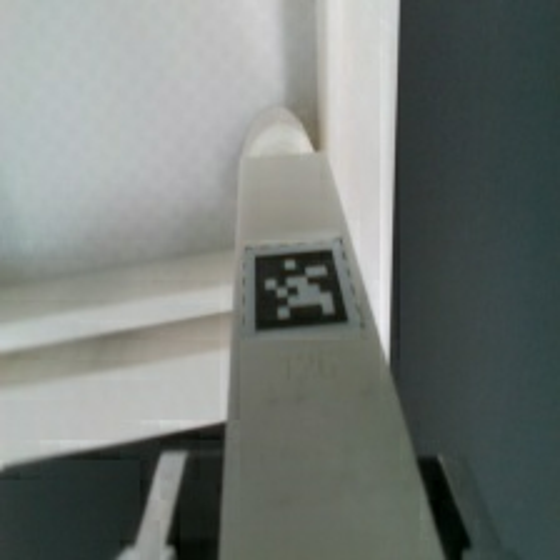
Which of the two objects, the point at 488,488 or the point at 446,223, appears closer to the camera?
the point at 446,223

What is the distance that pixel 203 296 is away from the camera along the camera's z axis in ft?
0.547

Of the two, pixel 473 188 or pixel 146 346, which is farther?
pixel 473 188

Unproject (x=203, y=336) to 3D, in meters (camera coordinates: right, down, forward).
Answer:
(-0.034, 0.015, 0.168)

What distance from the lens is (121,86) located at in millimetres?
167

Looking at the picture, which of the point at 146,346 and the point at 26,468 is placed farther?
the point at 26,468

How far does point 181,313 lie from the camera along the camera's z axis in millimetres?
166

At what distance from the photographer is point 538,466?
23.2 cm

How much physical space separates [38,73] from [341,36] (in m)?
0.124

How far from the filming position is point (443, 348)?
0.210m

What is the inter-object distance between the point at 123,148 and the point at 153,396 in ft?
0.203

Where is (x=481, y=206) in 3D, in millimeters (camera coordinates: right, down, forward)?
(97, -19, 195)

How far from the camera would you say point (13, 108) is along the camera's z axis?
16.5 cm

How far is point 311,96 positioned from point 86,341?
11.3 centimetres

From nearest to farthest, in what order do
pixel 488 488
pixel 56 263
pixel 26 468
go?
1. pixel 56 263
2. pixel 26 468
3. pixel 488 488

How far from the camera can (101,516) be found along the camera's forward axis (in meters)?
0.213

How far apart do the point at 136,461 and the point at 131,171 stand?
8.8cm

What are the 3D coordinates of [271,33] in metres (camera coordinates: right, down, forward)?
(-0.005, -0.058, 0.168)

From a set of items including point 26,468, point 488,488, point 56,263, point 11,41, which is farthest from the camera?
point 488,488

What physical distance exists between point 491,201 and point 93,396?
7.50 inches

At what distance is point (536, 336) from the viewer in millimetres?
213

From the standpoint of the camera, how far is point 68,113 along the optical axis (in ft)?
0.550

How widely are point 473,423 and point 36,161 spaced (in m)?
0.231
